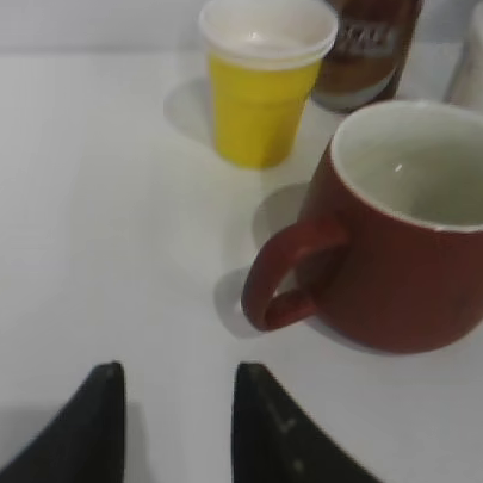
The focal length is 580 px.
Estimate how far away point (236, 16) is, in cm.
33.4
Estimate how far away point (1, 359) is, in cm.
26.5
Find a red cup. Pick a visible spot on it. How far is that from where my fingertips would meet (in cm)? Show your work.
Where the fingertips would meet: at (174, 402), depth ≈ 12.0 cm
Red cup: at (403, 247), depth ≈ 21.6 cm
Ahead = object depth − fingertip depth = 21.6 − 12.0 = 9.6 cm
Right of the fingertips ≈ 8.6 cm
Down from the fingertips ≈ -3.2 cm
Total distance = √(ahead² + right² + down²) = √(9.6² + 8.6² + (-3.2)²) = 13.3 cm
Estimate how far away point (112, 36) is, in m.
0.439
